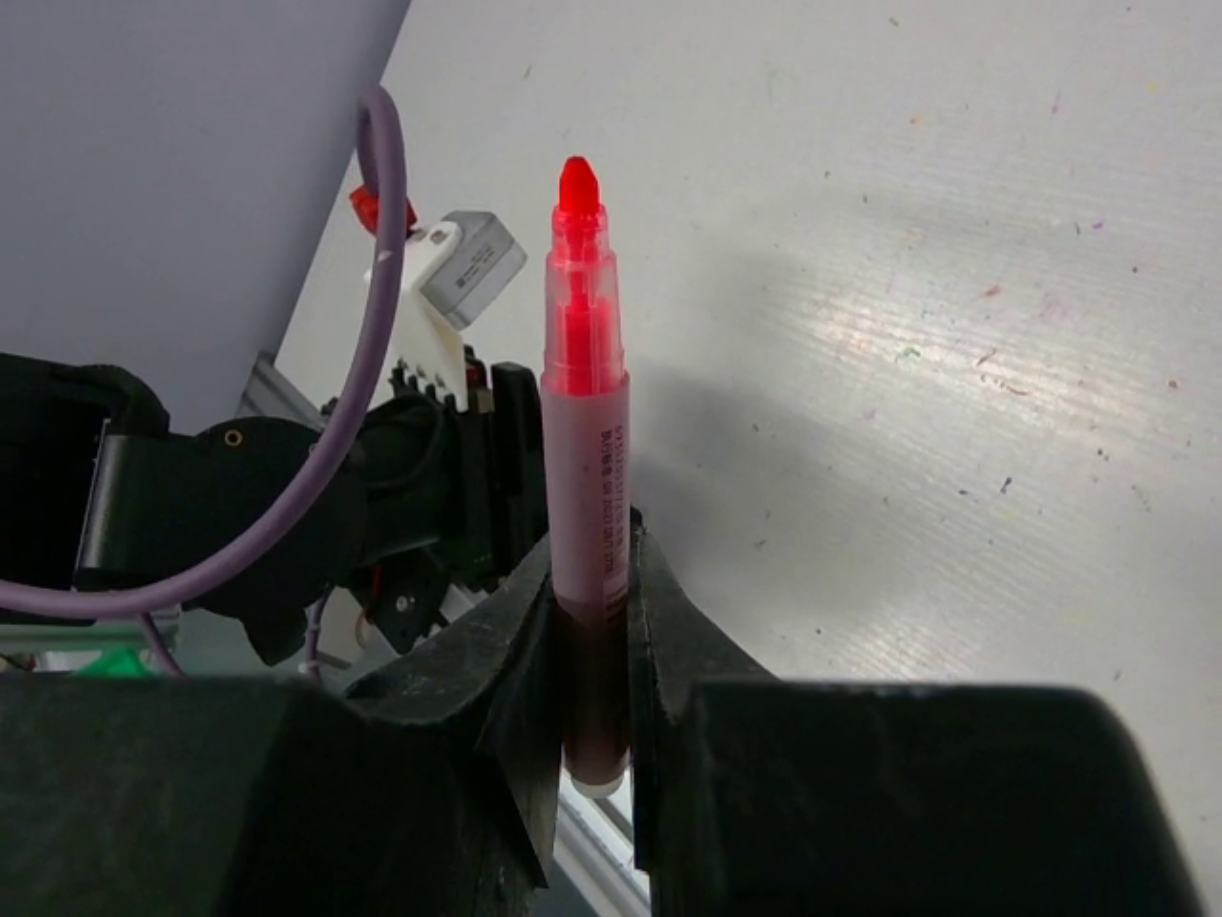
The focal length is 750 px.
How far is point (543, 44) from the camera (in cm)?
52.8
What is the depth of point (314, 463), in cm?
18.1
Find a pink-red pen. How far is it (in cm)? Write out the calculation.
Location: (583, 358)
Endpoints: (546, 476), (626, 475)
Apparent size = sqrt((626 - 546)^2 + (476 - 475)^2) = 80 px
Real size: about 1.0 cm
Depth = focal length * real size / apparent size = 750 * 1.0 / 80 = 9.4 cm
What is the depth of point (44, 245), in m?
0.596
